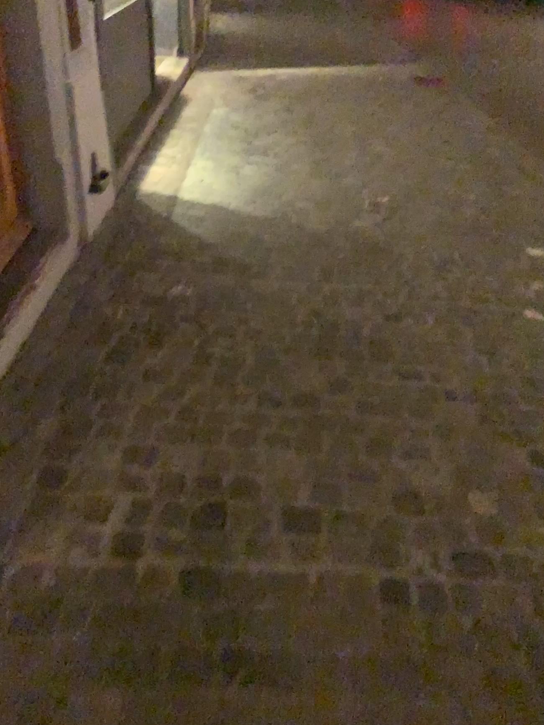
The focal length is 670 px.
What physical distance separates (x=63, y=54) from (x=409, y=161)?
106 inches

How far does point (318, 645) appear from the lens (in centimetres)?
143

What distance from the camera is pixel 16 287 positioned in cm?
242

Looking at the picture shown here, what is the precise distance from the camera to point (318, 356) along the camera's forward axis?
7.90 feet

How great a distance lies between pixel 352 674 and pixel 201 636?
32cm

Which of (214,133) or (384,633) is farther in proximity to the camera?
(214,133)

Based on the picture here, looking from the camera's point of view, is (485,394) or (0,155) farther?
(0,155)

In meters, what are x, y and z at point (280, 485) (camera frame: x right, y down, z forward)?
(0.02, 0.33, 1.83)

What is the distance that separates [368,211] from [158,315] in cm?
168

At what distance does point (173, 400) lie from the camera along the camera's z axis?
2.11 metres

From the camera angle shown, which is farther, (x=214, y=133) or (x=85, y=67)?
(x=214, y=133)

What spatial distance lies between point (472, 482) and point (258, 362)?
0.82m

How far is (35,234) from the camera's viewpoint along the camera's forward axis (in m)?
2.83

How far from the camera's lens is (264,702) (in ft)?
4.32

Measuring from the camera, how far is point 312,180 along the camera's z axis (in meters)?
4.16

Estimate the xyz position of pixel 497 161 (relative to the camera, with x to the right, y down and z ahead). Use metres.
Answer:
(1.60, -1.42, 4.75)

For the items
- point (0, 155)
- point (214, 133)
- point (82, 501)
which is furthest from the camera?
point (214, 133)

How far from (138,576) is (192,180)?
9.45 feet

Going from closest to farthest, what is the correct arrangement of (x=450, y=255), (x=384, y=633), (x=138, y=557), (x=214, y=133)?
(x=384, y=633) → (x=138, y=557) → (x=450, y=255) → (x=214, y=133)

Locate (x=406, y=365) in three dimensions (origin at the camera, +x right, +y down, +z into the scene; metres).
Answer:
(0.48, 0.01, 2.40)

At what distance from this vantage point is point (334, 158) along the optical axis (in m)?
4.60

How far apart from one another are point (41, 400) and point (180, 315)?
70 centimetres

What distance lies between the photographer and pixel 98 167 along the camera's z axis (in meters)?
3.22
